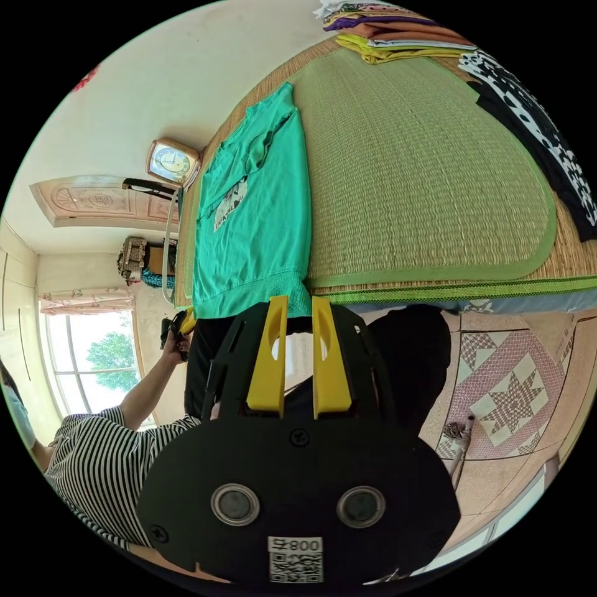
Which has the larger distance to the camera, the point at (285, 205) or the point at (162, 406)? The point at (162, 406).
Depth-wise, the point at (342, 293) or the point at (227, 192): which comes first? The point at (342, 293).
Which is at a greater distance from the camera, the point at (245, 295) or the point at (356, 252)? The point at (245, 295).
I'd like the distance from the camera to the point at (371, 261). 7.1 inches.
